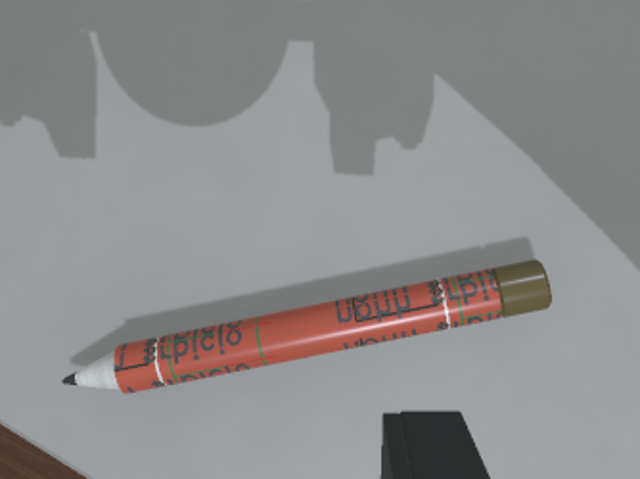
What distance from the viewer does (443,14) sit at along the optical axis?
0.212 metres

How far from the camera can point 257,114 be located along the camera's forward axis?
216mm

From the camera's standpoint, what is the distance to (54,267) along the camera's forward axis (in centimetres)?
21.8

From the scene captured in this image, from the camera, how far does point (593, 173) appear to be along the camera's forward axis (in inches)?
8.02

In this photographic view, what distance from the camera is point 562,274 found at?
20.2 centimetres

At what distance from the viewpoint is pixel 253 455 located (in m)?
0.207

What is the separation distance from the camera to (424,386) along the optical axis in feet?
0.669

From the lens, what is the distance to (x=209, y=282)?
213mm

